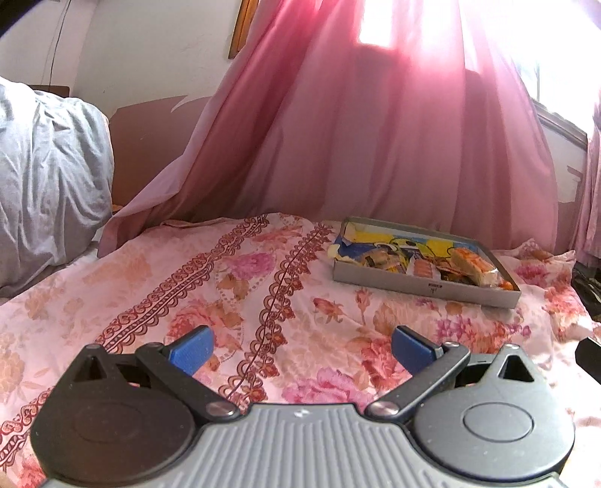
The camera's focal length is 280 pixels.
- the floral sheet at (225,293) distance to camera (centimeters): 42.3
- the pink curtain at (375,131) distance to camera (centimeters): 68.9
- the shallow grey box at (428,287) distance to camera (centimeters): 41.2
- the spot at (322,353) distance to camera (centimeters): 35.1
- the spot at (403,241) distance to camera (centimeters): 61.7
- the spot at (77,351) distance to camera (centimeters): 24.9
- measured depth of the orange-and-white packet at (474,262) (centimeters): 42.3
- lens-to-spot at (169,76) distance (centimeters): 74.3
